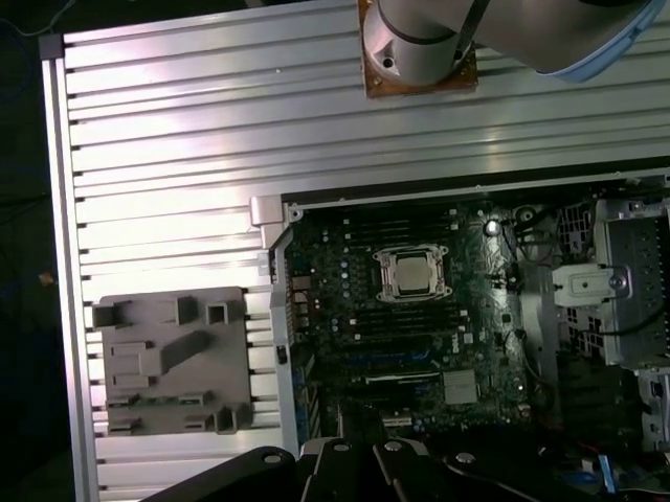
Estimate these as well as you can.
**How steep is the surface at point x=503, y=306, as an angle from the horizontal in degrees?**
1°

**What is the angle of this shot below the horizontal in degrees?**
85°

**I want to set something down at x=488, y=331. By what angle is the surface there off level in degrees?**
1°

